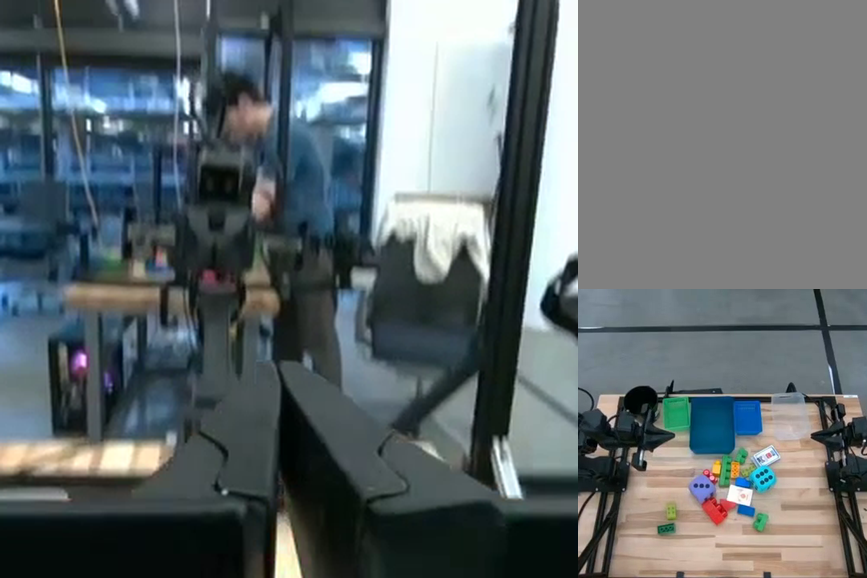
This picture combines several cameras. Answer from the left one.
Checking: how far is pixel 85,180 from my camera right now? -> Around 4487 mm.
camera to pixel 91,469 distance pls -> Around 809 mm.
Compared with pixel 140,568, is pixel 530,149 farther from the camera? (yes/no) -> Yes.
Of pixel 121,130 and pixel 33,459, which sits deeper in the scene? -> Pixel 121,130.
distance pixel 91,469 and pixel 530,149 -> Around 731 mm.
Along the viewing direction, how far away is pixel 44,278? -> Around 4487 mm.
